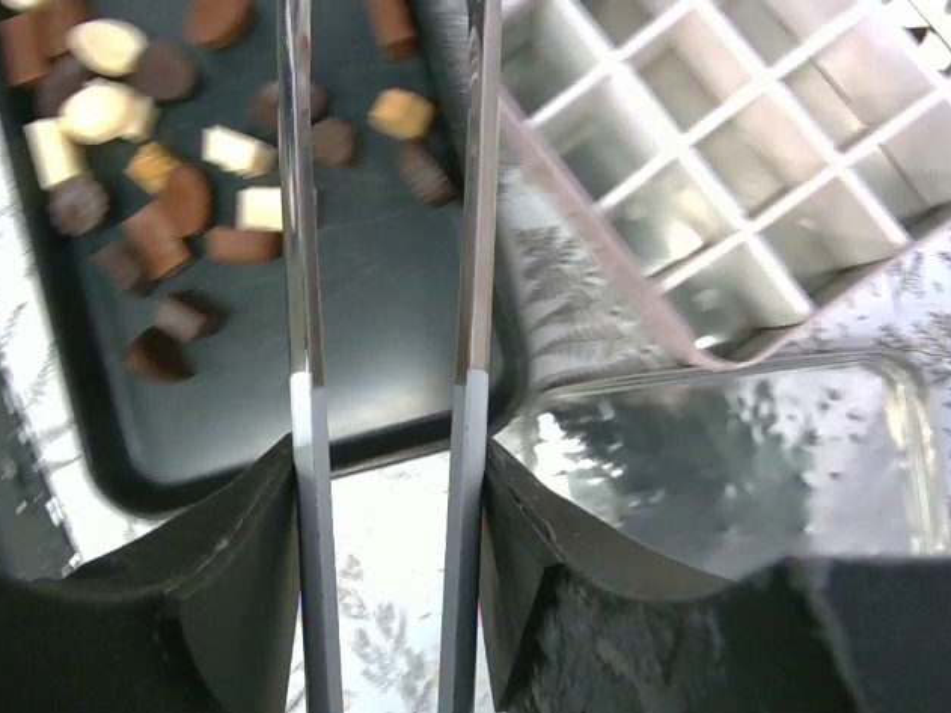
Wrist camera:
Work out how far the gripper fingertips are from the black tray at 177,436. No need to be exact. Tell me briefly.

The distance from the fingertips to the black tray at 177,436 is 25 centimeters.

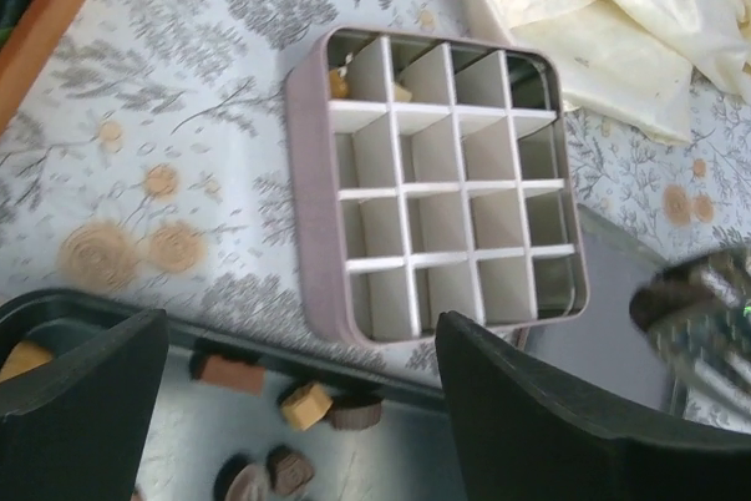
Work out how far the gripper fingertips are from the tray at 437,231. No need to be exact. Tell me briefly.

The distance from the fingertips to the tray at 437,231 is 22 centimeters.

